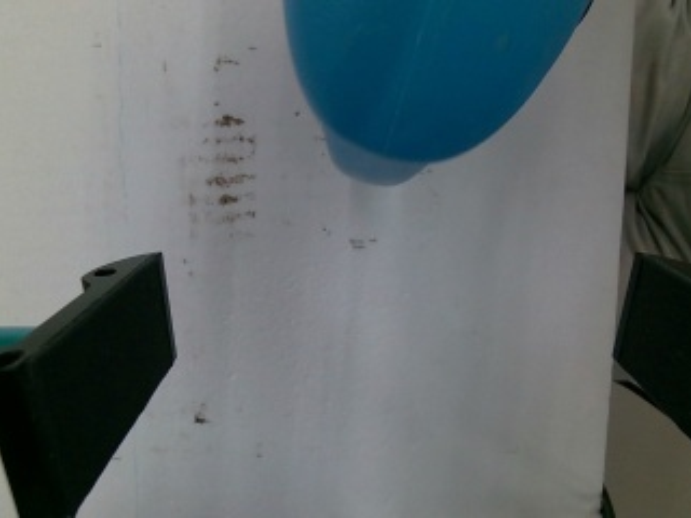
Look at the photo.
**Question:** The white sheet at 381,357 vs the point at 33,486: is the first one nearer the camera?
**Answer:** no

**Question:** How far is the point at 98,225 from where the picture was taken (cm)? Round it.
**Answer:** Maybe 28cm.

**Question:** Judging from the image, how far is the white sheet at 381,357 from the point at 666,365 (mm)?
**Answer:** Estimated: 207mm.

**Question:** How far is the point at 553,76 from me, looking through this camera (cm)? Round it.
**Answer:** 28cm.

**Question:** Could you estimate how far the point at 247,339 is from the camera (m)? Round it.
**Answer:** Looks like 0.28m.

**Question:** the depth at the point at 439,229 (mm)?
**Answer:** I'd say 280mm.

